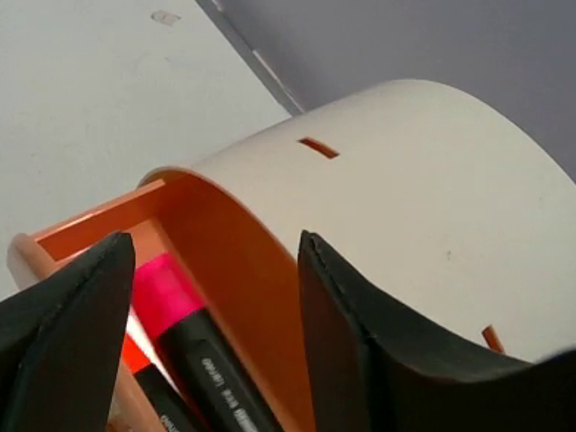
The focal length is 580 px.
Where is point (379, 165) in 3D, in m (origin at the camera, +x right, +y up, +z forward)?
(0.040, 0.023, 0.261)

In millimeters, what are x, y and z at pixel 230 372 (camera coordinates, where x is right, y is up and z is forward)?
(-26, -68, 257)

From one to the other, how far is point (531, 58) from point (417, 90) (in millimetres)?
158

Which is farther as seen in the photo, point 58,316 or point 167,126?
point 167,126

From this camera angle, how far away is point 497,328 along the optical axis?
24.0cm

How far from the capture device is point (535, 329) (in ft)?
0.84

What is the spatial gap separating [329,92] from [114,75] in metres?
0.23

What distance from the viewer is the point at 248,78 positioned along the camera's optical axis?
63.5 centimetres

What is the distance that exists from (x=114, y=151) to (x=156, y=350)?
31.1 centimetres

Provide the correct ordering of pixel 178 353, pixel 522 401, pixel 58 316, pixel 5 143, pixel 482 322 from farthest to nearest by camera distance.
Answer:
pixel 5 143
pixel 178 353
pixel 482 322
pixel 58 316
pixel 522 401

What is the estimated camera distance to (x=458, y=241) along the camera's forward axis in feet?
0.81

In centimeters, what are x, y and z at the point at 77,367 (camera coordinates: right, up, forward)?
(-3.6, -2.6, 9.8)

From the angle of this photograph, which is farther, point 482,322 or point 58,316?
point 482,322

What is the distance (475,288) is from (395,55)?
33.9 cm

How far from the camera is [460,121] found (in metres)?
0.30

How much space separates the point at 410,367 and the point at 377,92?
280mm

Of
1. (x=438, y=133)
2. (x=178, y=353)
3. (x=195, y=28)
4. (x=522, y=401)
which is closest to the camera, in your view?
(x=522, y=401)

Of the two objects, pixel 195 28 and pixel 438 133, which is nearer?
pixel 438 133

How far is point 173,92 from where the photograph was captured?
1.943ft

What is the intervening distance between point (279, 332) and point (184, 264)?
0.204 feet

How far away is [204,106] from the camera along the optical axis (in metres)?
0.59

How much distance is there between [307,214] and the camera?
0.23m

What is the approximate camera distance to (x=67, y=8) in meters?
0.61
